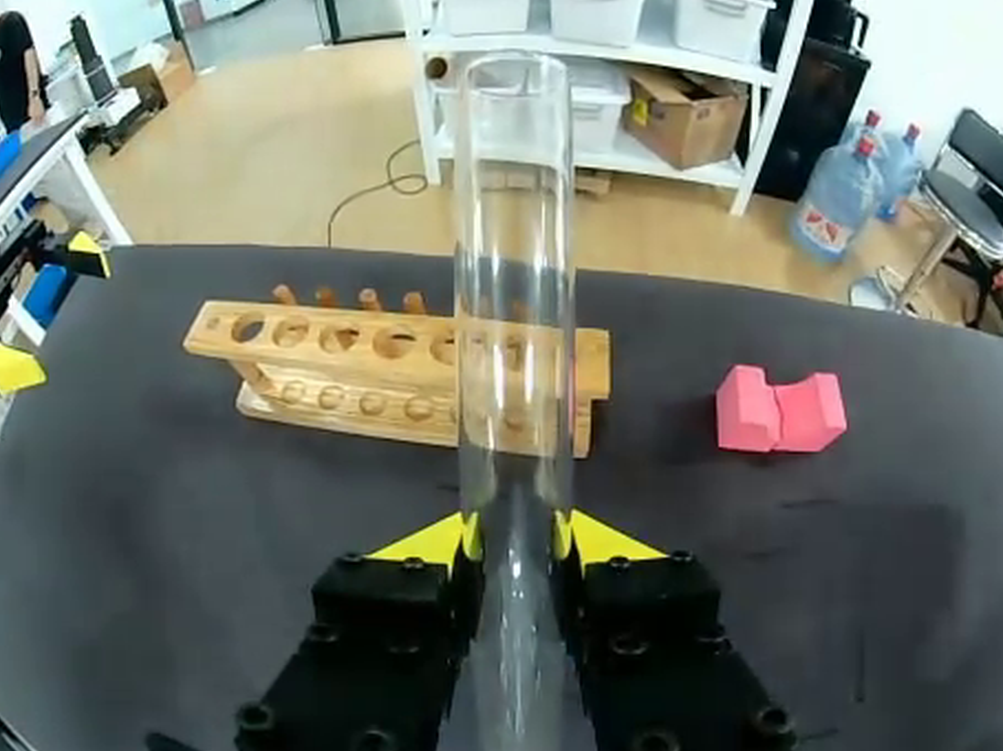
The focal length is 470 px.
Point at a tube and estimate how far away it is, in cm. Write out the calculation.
Position in the image: (512, 177)
Edge pixels: (459, 440), (571, 438)
Size in pixels = √((571 - 459)² + (440 - 438)²) = 112 px
True size ≈ 2.4 cm
Distance = focal length · true size / size in pixels = 470 · 2.4 / 112 = 10.1 cm
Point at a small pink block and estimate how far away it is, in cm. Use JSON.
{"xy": [812, 406], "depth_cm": 26.3}
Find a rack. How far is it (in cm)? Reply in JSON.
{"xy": [430, 42], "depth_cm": 115.4}
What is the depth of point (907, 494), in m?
0.256
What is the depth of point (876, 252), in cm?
151.9
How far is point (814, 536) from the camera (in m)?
0.246
